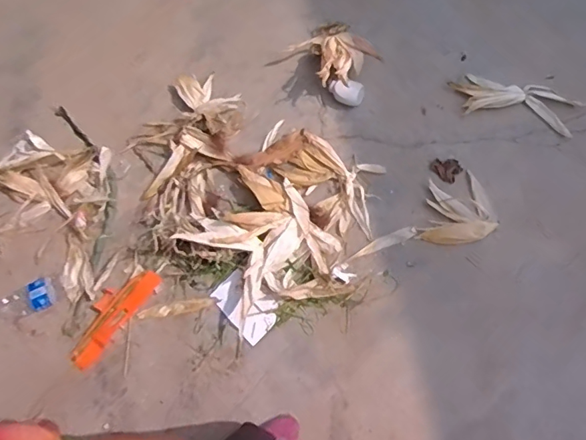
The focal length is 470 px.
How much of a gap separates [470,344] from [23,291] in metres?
1.283

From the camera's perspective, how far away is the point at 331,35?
4.974ft

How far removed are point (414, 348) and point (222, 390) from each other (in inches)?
20.53

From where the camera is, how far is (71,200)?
1591 mm

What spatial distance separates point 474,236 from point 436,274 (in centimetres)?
15.5

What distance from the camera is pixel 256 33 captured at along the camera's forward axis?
163.9 cm

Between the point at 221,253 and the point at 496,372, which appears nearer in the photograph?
the point at 496,372

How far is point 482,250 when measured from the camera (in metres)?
1.298

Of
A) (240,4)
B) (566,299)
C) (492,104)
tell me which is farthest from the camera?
(240,4)

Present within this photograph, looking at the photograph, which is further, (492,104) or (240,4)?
(240,4)

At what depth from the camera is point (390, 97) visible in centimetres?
149.9

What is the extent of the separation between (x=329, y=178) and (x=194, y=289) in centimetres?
49.6

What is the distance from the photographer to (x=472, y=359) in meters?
1.253

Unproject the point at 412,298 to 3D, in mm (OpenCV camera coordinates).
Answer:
(340, 218, 1322)

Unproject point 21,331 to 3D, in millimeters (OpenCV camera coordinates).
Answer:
(-740, 294, 1570)

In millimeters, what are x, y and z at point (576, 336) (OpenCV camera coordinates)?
(760, 317, 1197)

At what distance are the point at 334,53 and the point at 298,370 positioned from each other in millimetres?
938

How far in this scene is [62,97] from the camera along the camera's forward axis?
1.769 m

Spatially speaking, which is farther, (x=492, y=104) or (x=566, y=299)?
(x=492, y=104)

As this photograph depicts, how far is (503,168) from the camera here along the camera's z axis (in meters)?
1.385

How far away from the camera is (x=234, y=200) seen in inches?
58.61

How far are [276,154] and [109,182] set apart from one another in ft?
1.653

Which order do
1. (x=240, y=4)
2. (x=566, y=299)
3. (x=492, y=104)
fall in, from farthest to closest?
(x=240, y=4)
(x=492, y=104)
(x=566, y=299)
